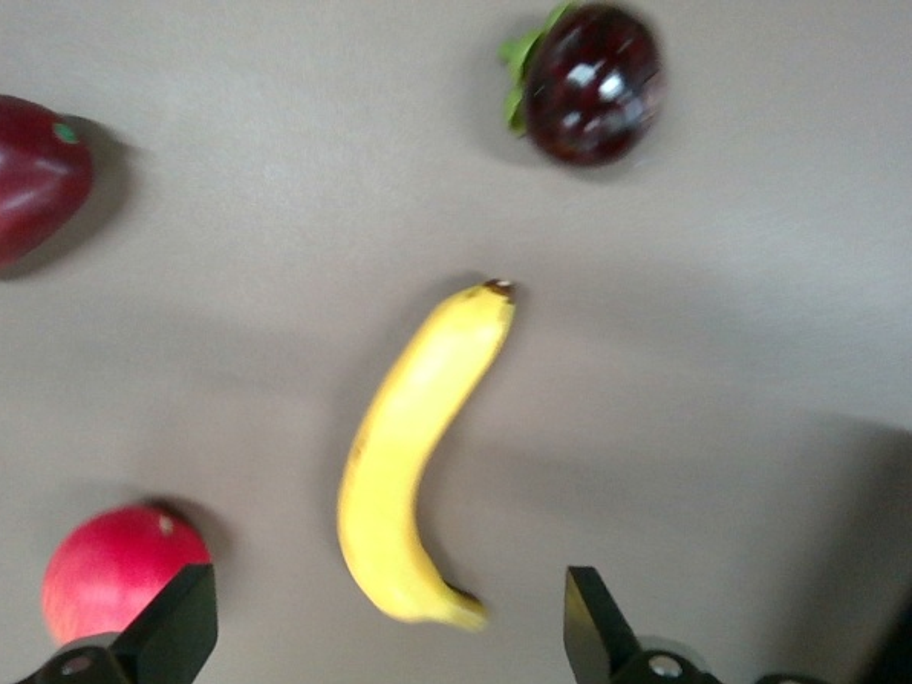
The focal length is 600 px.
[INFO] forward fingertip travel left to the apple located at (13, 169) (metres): 0.10
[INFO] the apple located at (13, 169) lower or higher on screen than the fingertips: higher
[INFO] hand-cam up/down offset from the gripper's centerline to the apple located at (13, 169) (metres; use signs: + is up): 0.14
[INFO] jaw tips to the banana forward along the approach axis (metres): 0.11
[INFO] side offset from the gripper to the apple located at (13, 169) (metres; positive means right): -0.17
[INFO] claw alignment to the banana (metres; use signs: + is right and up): (0.02, 0.05)
